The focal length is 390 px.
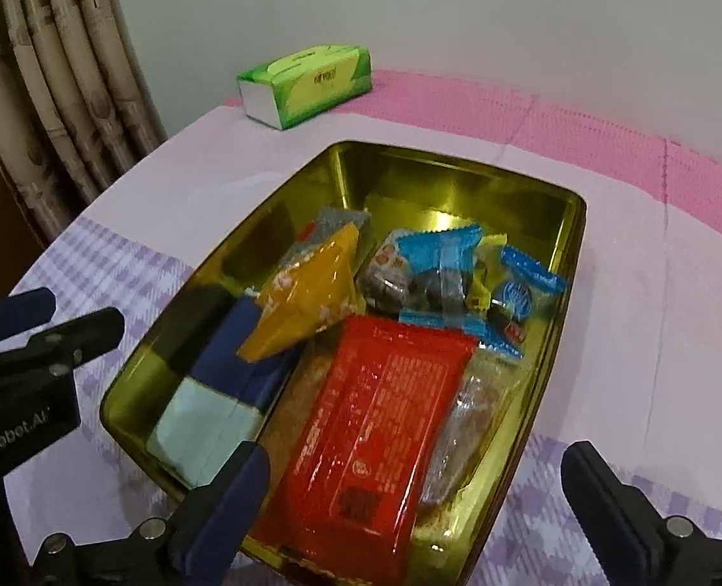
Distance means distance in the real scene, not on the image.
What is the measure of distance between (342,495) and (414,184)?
20.6cm

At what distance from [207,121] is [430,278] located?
17.75 inches

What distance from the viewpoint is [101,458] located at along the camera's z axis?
0.186 m

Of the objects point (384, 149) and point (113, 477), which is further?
point (384, 149)

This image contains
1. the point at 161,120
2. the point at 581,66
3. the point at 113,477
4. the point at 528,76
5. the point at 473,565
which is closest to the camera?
the point at 473,565

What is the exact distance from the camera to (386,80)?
1.542 ft

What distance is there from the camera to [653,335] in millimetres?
186

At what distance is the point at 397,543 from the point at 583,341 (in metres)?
0.149

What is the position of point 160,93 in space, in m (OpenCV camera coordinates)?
(-0.531, -0.522, 0.833)

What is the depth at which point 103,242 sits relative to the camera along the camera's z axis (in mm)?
337

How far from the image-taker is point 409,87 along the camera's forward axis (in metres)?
0.445

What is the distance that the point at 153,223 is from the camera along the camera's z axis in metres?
0.331

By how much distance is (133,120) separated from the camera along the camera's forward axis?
85.1 cm

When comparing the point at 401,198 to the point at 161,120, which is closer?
the point at 401,198

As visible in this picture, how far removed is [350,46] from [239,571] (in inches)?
19.89

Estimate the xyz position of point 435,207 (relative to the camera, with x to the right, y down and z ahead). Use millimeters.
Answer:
(51, -62, 272)

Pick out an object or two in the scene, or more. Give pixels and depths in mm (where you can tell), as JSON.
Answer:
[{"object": "gold tin", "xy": [570, 235]}, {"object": "dark blue box", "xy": [226, 362], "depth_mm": 197}, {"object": "red pack", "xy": [374, 427], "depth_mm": 144}, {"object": "green tissue box", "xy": [310, 82], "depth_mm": 391}, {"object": "yellow pack", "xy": [315, 293], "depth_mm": 176}]

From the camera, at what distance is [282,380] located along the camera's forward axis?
0.193 meters
